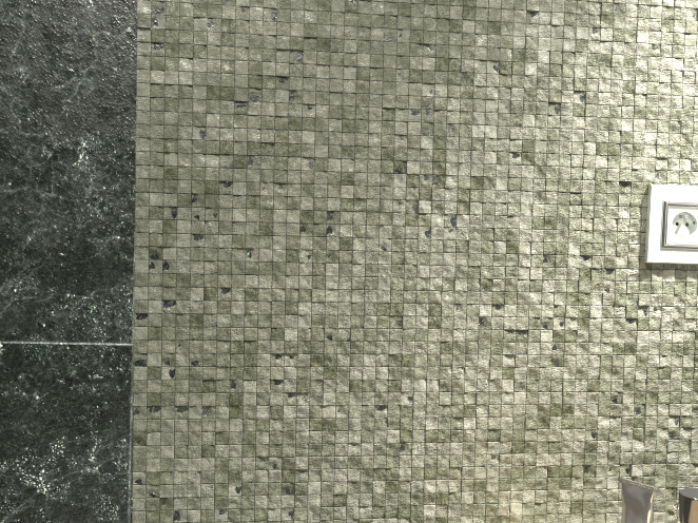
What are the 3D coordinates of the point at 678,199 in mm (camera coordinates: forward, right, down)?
(1450, 537, -101)

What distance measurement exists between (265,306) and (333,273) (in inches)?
4.6

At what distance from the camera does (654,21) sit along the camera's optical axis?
144 centimetres

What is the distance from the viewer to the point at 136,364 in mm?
1466

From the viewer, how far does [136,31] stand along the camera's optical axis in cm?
143

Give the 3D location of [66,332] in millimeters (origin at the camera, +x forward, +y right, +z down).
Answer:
(1459, -420, 107)

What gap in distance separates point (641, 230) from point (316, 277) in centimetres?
53

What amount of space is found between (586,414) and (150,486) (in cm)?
70

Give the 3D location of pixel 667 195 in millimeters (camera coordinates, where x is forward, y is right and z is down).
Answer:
(1449, 519, -107)

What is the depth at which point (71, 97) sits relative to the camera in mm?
1432

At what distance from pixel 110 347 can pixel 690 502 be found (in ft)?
2.94

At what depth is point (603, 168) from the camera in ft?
4.78

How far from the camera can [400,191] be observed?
145cm

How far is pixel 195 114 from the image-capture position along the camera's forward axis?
143cm

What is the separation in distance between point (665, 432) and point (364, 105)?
0.73 metres

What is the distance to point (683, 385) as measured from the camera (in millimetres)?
1486

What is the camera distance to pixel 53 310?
1.46 metres

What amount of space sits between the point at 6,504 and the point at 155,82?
675 millimetres
